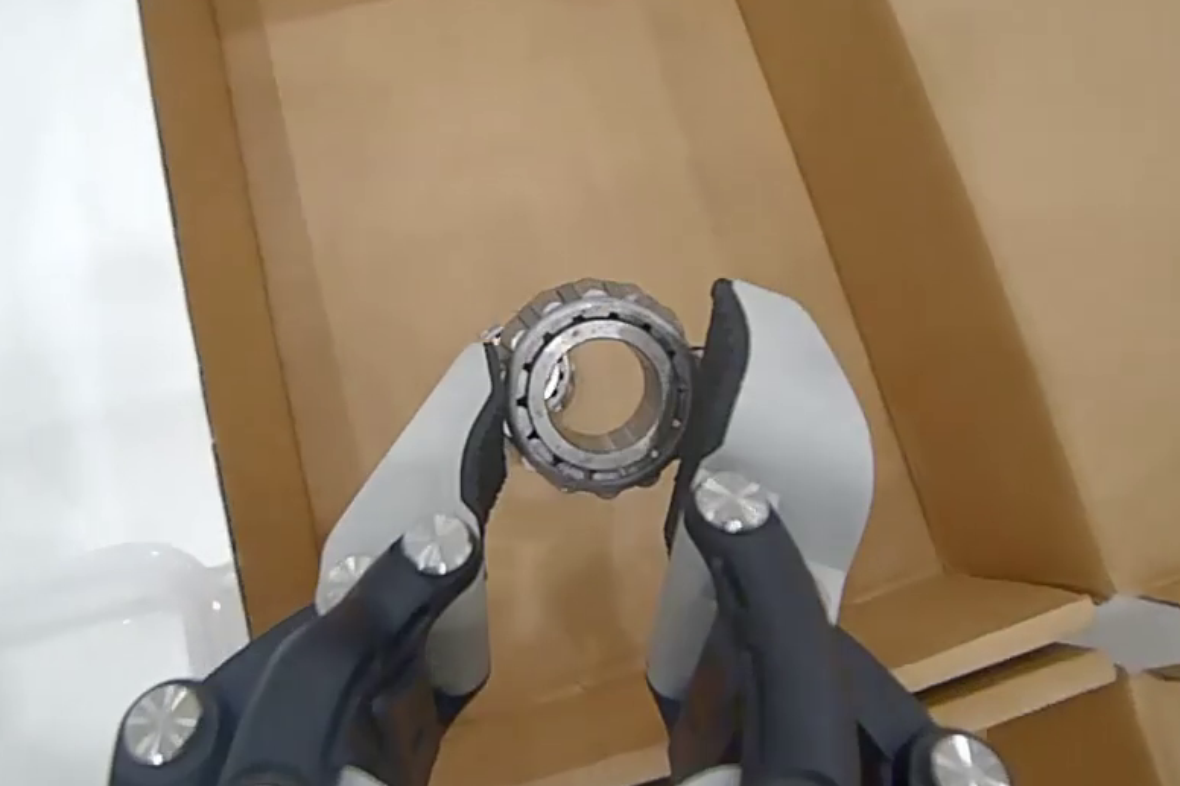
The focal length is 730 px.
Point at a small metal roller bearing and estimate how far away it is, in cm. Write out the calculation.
Pixel: (567, 316)
Edges: (586, 279), (613, 495)
Apparent size = √((613 - 586)² + (495 - 279)²) = 218 px
Real size ≈ 3.8 cm
Distance = focal length × real size / apparent size = 730 × 3.8 / 218 = 12.7 cm
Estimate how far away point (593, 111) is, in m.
0.27
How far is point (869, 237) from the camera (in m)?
0.24
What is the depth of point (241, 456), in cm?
19.1
